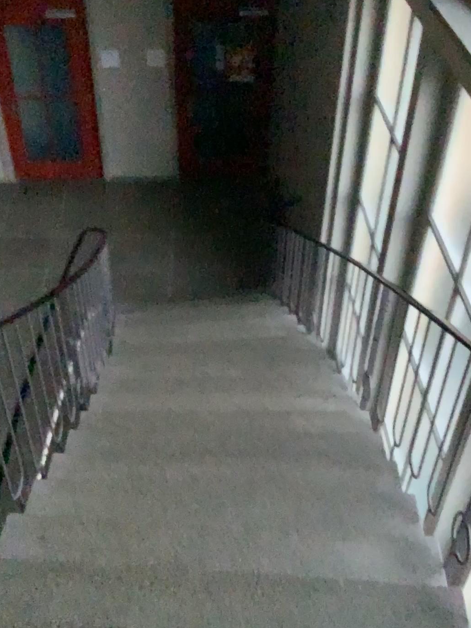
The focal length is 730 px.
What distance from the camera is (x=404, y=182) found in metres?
4.35

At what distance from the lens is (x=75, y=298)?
420 centimetres

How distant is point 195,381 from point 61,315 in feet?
3.72

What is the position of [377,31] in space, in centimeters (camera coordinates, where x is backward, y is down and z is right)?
(-499, -188, 94)

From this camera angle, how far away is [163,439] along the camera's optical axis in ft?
12.0

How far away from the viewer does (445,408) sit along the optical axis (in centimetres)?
401

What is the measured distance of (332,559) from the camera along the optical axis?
257cm

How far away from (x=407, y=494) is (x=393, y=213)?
185 centimetres

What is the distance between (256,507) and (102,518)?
62 centimetres

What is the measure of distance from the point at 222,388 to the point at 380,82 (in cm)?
225

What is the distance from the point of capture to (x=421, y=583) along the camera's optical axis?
2428 mm

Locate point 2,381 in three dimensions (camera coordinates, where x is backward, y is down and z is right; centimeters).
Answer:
(-276, 26, -89)

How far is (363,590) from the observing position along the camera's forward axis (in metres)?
2.38

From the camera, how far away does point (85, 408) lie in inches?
159

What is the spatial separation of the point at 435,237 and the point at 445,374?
0.77 metres

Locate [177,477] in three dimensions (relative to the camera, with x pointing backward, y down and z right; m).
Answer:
(-3.22, 0.72, -0.25)

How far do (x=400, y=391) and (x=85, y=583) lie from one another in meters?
2.73

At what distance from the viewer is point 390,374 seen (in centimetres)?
473
